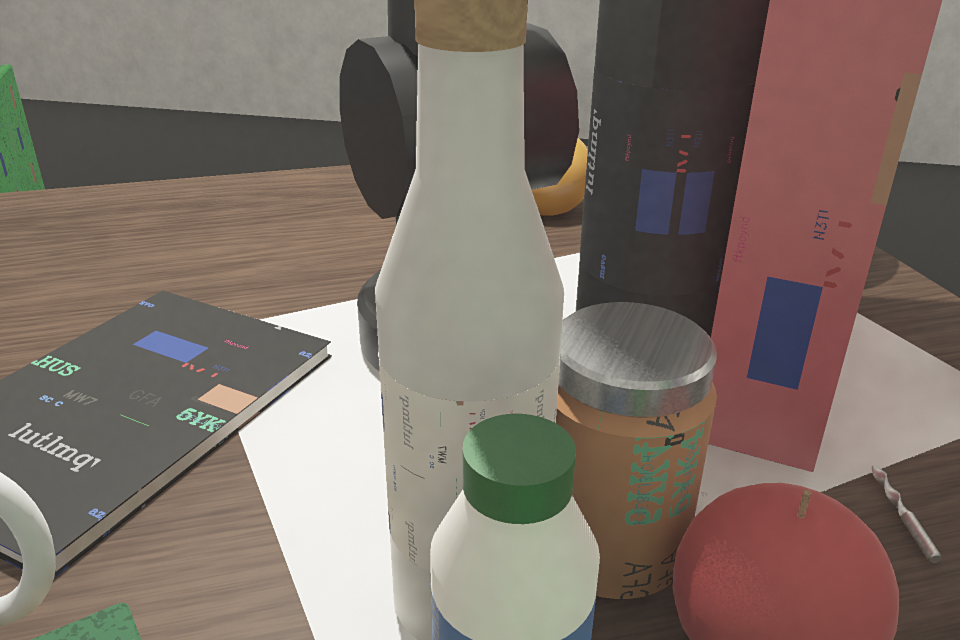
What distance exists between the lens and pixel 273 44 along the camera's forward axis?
3733 mm

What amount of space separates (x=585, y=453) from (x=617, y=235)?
195 mm

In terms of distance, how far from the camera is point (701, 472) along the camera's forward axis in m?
0.312

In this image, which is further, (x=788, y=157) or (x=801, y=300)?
(x=801, y=300)

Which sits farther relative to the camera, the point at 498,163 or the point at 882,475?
the point at 882,475

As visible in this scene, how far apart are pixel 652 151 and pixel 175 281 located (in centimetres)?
33.0

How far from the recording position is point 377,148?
0.408 m

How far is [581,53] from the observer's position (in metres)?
3.487

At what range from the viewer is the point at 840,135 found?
1.063 ft

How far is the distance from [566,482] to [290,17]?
3806 millimetres

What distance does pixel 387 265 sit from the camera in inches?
9.91

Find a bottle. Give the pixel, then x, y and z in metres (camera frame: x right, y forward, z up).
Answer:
[515, 540], at (0.009, 0.215, -0.057)

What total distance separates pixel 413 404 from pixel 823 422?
0.220 meters

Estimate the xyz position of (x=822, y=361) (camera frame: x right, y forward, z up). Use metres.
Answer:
(0.153, 0.370, -0.018)

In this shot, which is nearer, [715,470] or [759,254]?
[759,254]

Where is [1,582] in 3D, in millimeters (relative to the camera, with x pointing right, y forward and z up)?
(-193, 335, -106)

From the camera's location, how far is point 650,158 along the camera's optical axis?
1.413ft

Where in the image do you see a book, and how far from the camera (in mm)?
[137, 411], 418 mm

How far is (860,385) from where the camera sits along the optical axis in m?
0.463
